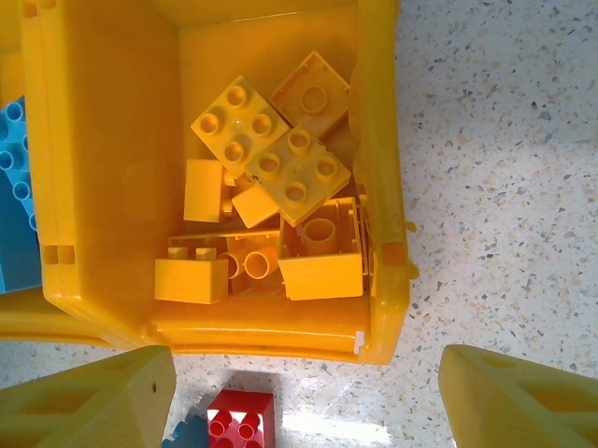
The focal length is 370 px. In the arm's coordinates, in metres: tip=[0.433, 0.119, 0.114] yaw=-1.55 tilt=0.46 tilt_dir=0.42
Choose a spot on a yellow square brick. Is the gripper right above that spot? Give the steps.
Yellow square brick: pixel (239, 125)
Going straight down, the gripper lands at: (334, 301)
Gap right in the picture ≈ -0.037 m
Gap up in the picture ≈ 0.075 m
Picture right, in the arm's axes = (cos(yaw), sin(yaw)) = (cos(-1.55), sin(-1.55)) = (0.021, -1.000)
Picture up, in the arm's axes = (-sin(yaw), cos(yaw)) = (1.000, 0.021)
Move = gap right × picture right + gap up × picture up = -0.037 × (0.021, -1.000) + 0.075 × (1.000, 0.021) = (0.074, 0.039) m
Goal = tip + move = (0.433, 0.119) + (0.074, 0.039) = (0.507, 0.158) m
Length of the move = √(0.074² + 0.039²) = 0.084 m
Lined up (within 0.02 m)? 0.084 ≥ 0.02, so no
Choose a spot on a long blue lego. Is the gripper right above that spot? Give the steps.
Long blue lego: pixel (13, 126)
Going straight down, the gripper lands at: (334, 301)
Gap right in the picture ≈ -0.148 m
Gap up in the picture ≈ 0.080 m
Picture right, in the arm's axes = (cos(yaw), sin(yaw)) = (cos(-1.55), sin(-1.55)) = (0.021, -1.000)
Picture up, in the arm's axes = (-sin(yaw), cos(yaw)) = (1.000, 0.021)
Move = gap right × picture right + gap up × picture up = -0.148 × (0.021, -1.000) + 0.080 × (1.000, 0.021) = (0.077, 0.150) m
Goal = tip + move = (0.433, 0.119) + (0.077, 0.150) = (0.510, 0.269) m
Length of the move = √(0.077² + 0.150²) = 0.169 m
Lined up (within 0.02 m)? 0.169 ≥ 0.02, so no
